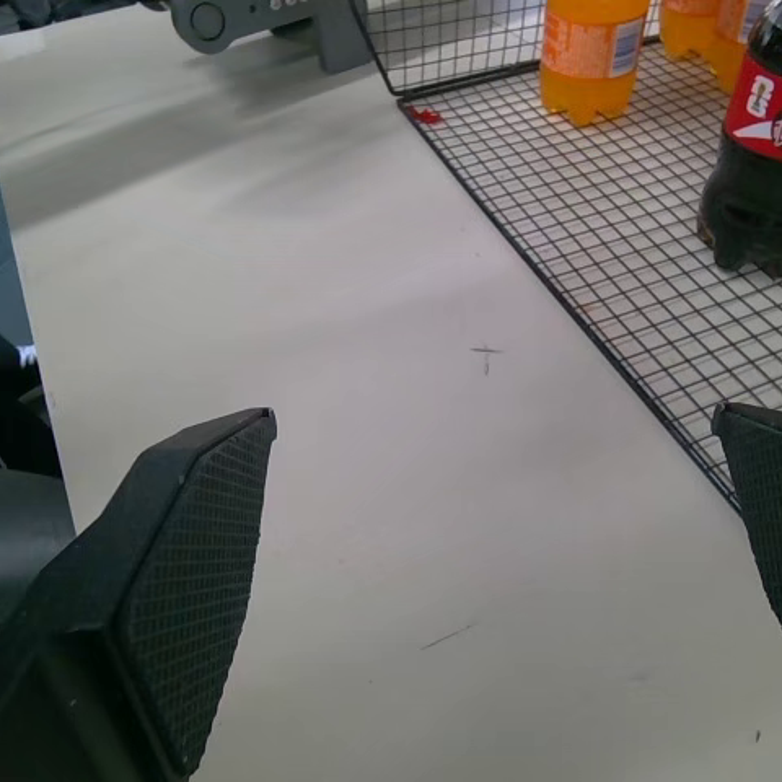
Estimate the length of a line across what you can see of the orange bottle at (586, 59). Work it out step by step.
Physical size ≈ 5.6 cm
Opposite edges: (543, 55), (635, 65)
Apparent size = √((635 − 543)² + (65 − 55)²) = 93 px
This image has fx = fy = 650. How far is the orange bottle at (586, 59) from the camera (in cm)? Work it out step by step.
Depth = focal length × physical size / apparent size = 650 × 5.6 / 93 = 39.1 cm
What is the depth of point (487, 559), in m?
0.225
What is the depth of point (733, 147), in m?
0.281
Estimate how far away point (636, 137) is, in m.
0.404
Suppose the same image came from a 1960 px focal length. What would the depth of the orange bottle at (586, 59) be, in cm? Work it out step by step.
Depth = focal length × physical size / apparent size = 1960 × 5.6 / 93 = 118.0 cm
